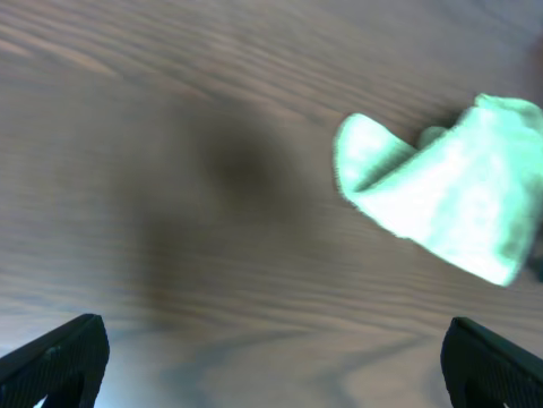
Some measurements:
### Robot self-check: advance 20 in in gripper direction; still short of the green cloth at (455, 194)?
No.

### hmm, the green cloth at (455, 194)... left of my hand or right? Tell me briefly.
right

